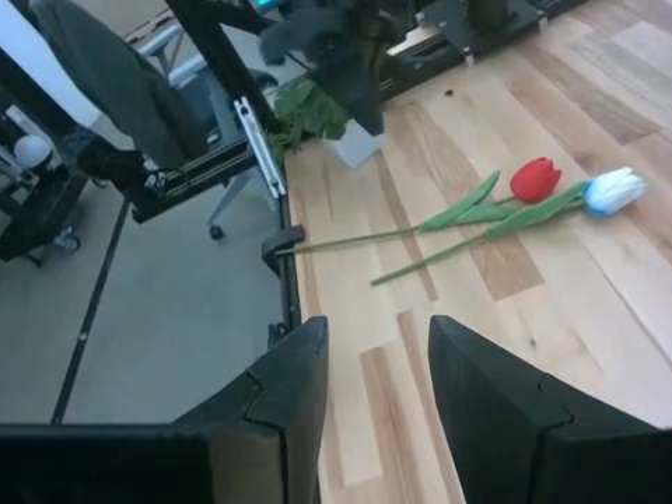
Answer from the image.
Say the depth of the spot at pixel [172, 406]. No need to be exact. 1659 millimetres
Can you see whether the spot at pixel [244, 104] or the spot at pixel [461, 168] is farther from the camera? the spot at pixel [244, 104]
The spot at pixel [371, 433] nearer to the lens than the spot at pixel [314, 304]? yes
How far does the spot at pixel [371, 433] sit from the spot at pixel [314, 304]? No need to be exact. 159 millimetres
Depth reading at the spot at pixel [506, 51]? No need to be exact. 639 millimetres
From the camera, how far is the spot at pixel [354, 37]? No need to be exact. 356 millimetres
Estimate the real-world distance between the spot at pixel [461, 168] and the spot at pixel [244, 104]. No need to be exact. 329 millimetres
